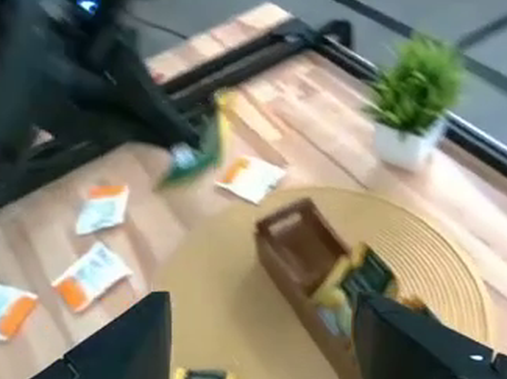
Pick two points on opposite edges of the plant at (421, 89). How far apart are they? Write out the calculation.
Physical size: about 7.3 cm
Endpoints: (393, 67), (444, 108)
Size in the image = sqrt((444 - 393)^2 + (108 - 67)^2) = 65 px
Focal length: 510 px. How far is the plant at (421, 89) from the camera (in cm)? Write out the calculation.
Depth = focal length * physical size / size in the image = 510 * 7.3 / 65 = 57.3 cm
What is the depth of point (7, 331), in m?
0.595
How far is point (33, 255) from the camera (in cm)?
67.3
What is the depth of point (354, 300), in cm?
48.8
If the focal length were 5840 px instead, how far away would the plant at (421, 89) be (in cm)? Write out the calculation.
Depth = focal length * physical size / size in the image = 5840 * 7.3 / 65 = 655.9 cm
